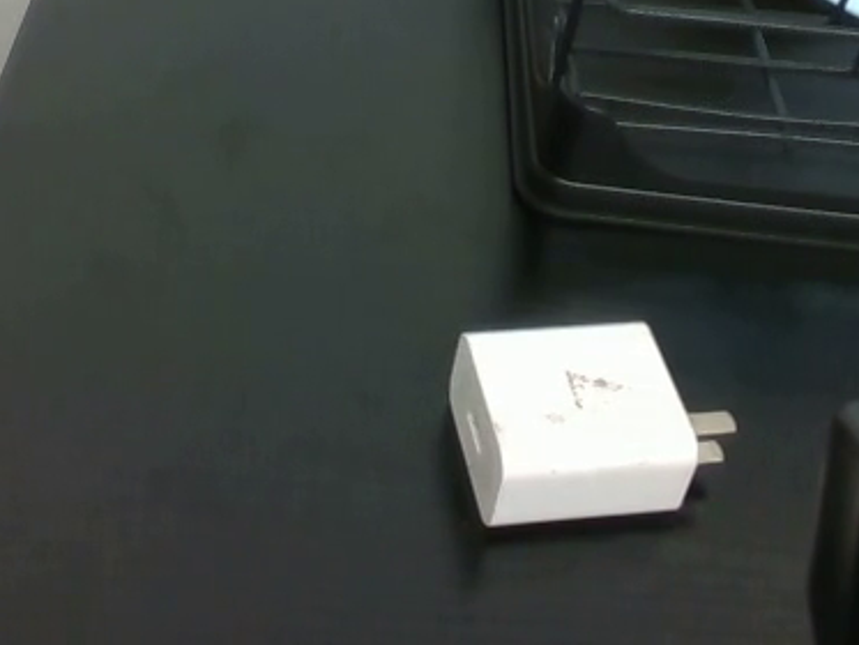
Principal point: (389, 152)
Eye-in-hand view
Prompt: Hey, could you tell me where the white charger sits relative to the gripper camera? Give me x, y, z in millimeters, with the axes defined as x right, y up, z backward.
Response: (48, -71, -357)

